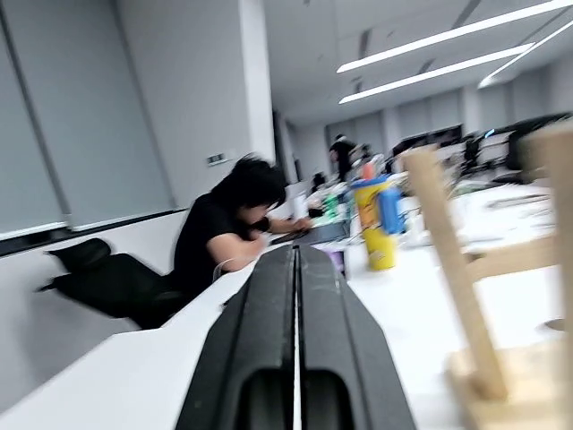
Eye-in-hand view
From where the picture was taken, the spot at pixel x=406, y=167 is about 18.9 centimetres away.
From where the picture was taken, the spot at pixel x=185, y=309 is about 64.2 centimetres away.
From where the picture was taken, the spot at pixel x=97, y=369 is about 45.4 centimetres away.
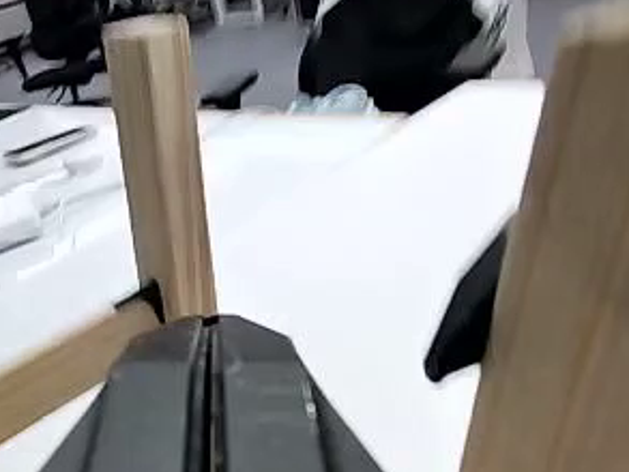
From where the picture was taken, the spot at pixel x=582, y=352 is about 12.4 centimetres away.
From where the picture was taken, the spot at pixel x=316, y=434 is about 6.9 centimetres away.
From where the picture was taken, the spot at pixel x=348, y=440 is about 6.9 centimetres away.
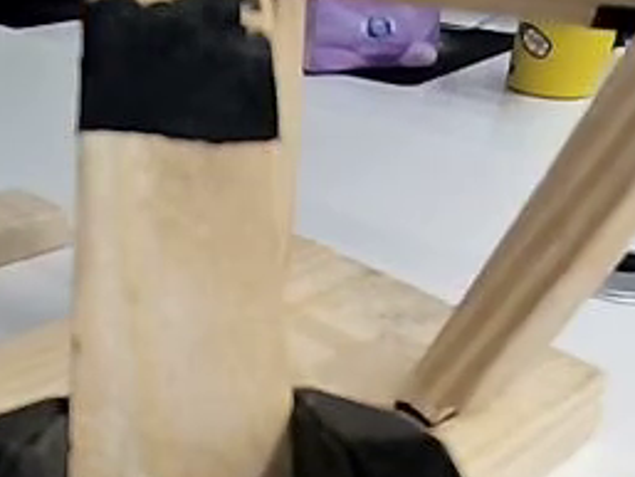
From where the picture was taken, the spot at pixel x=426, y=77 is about 72.6 centimetres away.
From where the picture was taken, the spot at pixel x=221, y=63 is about 10.4 centimetres away.
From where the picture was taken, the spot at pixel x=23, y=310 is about 29.1 centimetres away.
